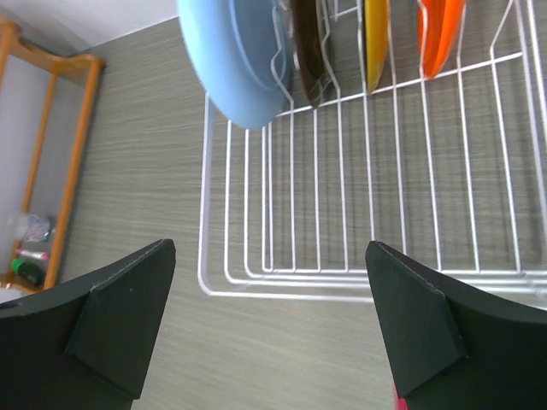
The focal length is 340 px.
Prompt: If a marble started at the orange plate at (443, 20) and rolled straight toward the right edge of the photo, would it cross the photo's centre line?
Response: No.

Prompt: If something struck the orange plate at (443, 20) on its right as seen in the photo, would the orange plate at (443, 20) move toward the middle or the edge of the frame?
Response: The middle.

